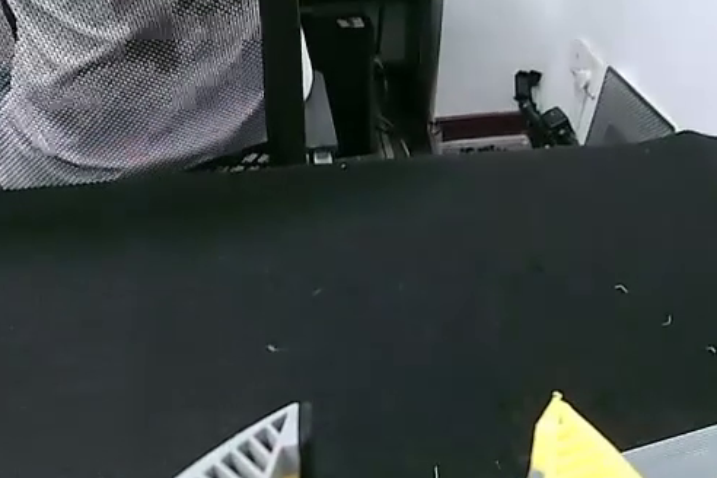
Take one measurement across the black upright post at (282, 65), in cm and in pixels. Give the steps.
Actual span ≈ 3.3 cm
Opposite edges: (264, 67), (300, 65)
Apparent span = √((300 - 264)² + (67 - 65)²) = 36 px
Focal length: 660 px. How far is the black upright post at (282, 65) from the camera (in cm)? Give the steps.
Distance from the camera = focal length × actual span / apparent span = 660 × 3.3 / 36 = 60.5 cm
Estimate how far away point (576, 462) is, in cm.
11.5
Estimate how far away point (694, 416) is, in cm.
33.4
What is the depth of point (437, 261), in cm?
41.4
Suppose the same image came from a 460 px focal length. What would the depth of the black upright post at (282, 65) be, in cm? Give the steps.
Distance from the camera = focal length × actual span / apparent span = 460 × 3.3 / 36 = 42.2 cm
